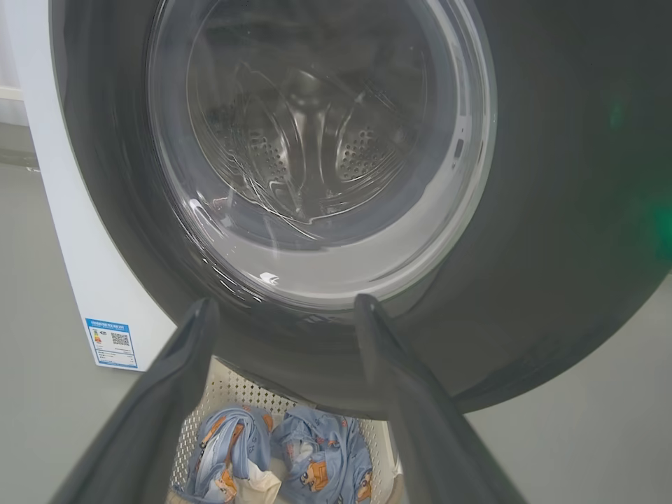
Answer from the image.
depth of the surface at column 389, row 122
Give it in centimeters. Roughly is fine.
38 cm.
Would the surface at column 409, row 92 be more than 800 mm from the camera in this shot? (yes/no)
No.
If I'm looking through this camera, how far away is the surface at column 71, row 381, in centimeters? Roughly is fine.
51 cm.
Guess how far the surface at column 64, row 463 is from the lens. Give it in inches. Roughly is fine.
16 in.
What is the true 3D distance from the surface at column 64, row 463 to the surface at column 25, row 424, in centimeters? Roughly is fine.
9 cm.
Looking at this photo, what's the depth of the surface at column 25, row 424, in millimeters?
437 mm.
